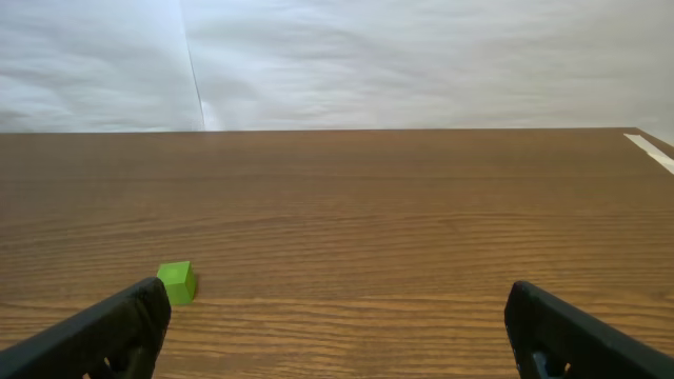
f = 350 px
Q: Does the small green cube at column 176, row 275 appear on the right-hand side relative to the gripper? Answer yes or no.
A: No.
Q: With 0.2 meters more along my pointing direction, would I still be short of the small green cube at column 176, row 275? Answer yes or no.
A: No.
